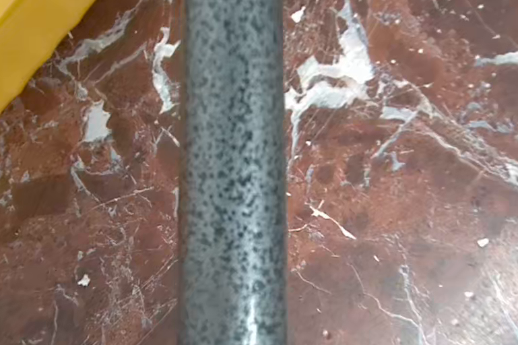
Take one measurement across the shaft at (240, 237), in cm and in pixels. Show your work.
Real span ≈ 2.0 cm
Edges: (181, 237), (284, 237)
Apparent span = 284 - 181 = 103 px
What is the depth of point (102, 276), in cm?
23.8
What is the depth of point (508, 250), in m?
0.23
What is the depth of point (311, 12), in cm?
23.9
